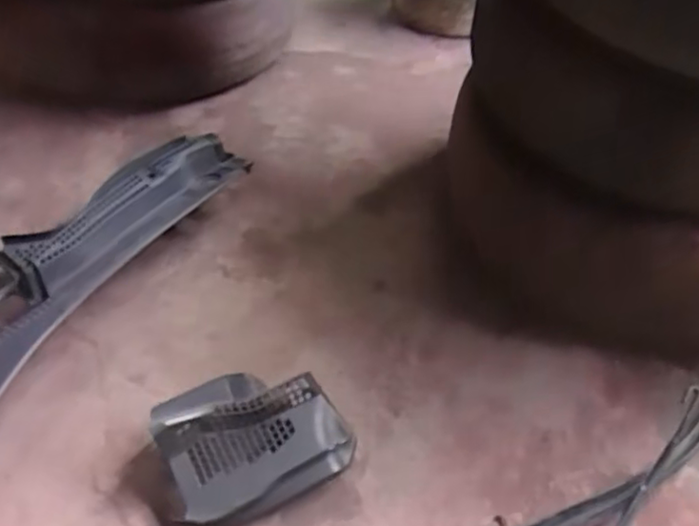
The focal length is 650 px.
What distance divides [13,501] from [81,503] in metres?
0.07

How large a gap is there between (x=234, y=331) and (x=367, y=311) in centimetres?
18.0

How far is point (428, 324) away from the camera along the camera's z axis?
86.7 centimetres

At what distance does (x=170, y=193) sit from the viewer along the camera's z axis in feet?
2.96

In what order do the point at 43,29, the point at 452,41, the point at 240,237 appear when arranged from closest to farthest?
the point at 240,237, the point at 43,29, the point at 452,41

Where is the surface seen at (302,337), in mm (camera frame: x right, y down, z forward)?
(-61, 97, 849)

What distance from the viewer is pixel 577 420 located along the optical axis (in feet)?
2.49

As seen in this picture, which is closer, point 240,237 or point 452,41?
point 240,237

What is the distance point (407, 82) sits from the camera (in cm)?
126.2

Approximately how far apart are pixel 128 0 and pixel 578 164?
708 mm

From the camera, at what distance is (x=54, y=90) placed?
116.6 centimetres

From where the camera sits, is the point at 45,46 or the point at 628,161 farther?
the point at 45,46

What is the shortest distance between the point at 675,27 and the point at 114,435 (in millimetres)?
730

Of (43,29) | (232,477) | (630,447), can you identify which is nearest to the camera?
(232,477)

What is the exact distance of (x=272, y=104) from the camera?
3.879 feet

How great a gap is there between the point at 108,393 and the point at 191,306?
0.15 m

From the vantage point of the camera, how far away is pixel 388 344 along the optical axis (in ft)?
2.73

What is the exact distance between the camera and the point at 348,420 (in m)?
0.74

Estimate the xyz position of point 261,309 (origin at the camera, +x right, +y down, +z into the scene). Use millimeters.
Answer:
(-116, 61, 859)

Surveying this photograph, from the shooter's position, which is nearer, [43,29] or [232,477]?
[232,477]

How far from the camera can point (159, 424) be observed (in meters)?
0.67

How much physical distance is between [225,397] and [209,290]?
212 mm

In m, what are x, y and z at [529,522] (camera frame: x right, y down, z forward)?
(0.187, 0.269, 0.680)
